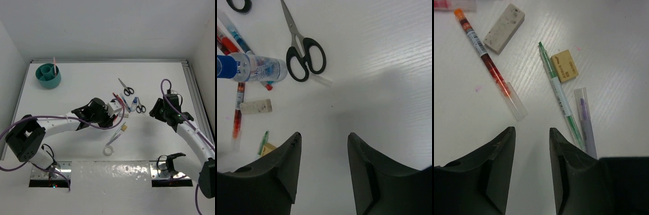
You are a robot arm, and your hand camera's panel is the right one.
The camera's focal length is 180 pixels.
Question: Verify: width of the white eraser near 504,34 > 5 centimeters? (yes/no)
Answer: no

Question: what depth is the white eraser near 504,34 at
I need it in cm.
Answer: That's 19.6 centimeters.

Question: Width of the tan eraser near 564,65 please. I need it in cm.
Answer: The tan eraser near 564,65: about 2.2 centimeters.

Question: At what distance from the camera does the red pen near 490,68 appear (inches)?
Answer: It's about 7.9 inches away.

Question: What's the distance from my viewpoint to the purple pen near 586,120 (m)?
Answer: Roughly 0.213 meters.

